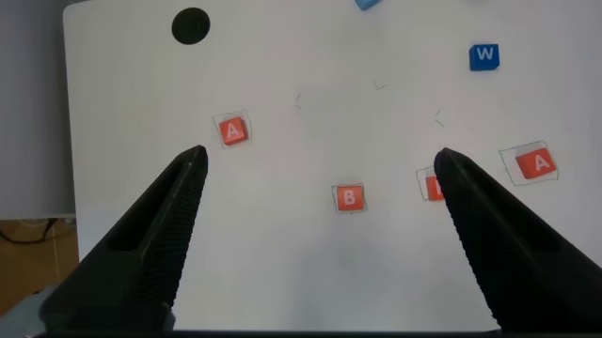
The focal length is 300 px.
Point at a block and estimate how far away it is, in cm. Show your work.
Pixel: (536, 163)
Edges: (532, 151), (539, 174)
Size in pixels = sqrt((539 - 532)^2 + (174 - 151)^2) = 24 px
Real size ≈ 2.9 cm
Depth = focal length * real size / size in pixels = 300 * 2.9 / 24 = 36.2 cm
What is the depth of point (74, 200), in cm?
46.9
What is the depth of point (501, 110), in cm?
38.8
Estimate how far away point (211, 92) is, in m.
0.428
